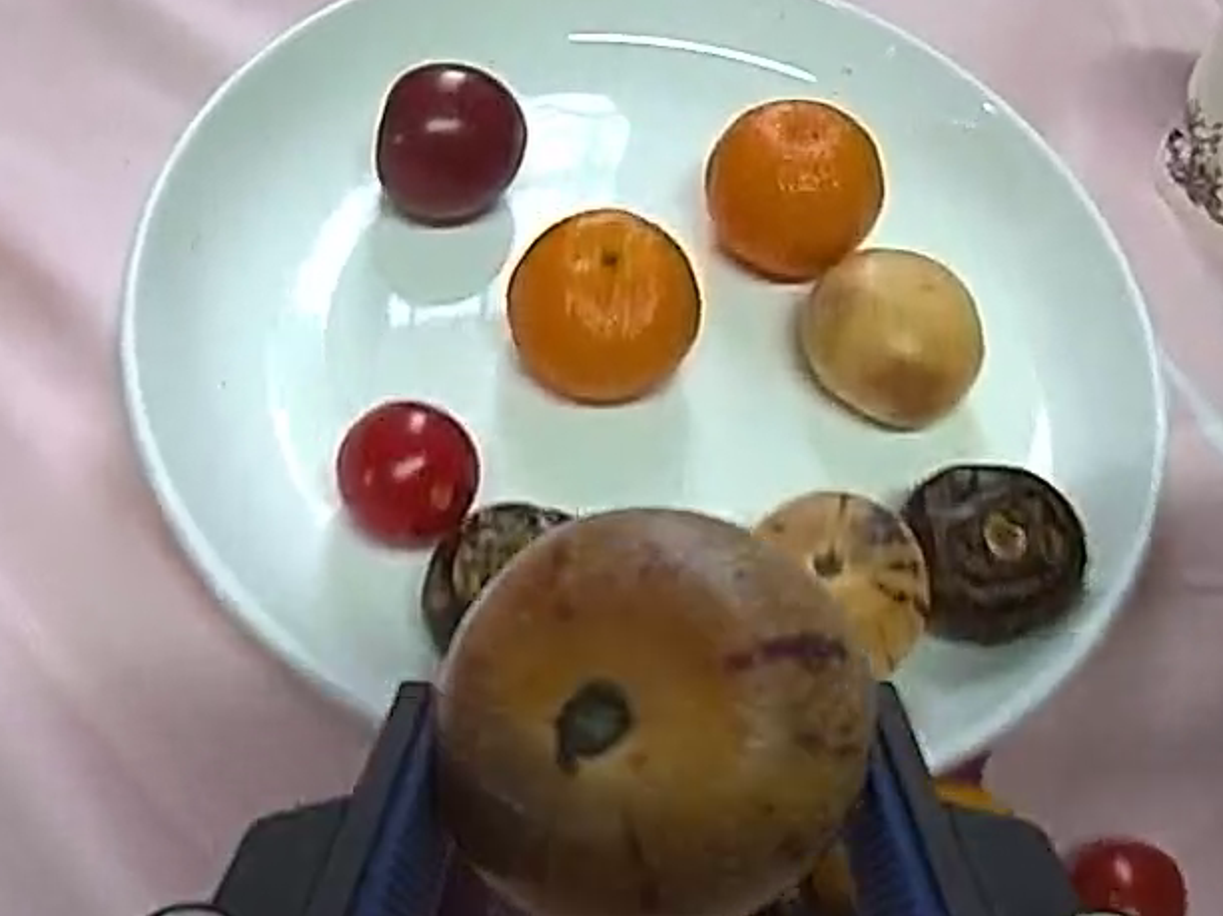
Suppose the robot picks up the dark red plum, then the tan round fruit near 894,334. Which way does its hand move between the picks, left or right?
=> Right.
If you rotated the image a full 360 degrees, which side of the dark red plum would the tan round fruit near 894,334 be on, left or right?
=> Right.
Which of the dark red plum or the tan round fruit near 894,334 leaves more empty space between itself and the bottom of the image?
=> The dark red plum.
Compared with panning left, does panning the camera right carry more or less chance of the cherry tomato near 407,469 blocking the middle of the view?
=> Less.
